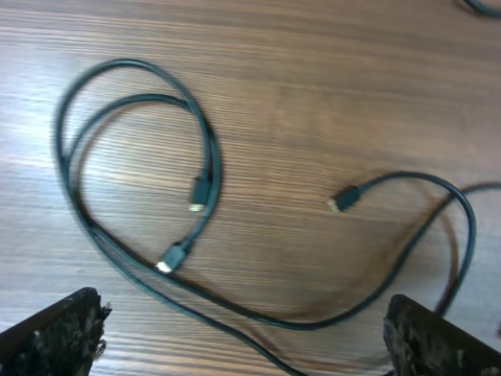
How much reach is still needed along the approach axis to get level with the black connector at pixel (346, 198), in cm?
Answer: 17.7cm more.
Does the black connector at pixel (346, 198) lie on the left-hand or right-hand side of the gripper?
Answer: Right for the black connector at pixel (346, 198).
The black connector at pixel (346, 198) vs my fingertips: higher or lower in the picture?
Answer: The black connector at pixel (346, 198) is higher in the picture.
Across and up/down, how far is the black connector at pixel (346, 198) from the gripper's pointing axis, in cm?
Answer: Move the gripper 8.1cm to the right and 5.9cm down.
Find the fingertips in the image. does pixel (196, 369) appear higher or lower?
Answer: In the image, pixel (196, 369) appears lower than the fingertips.
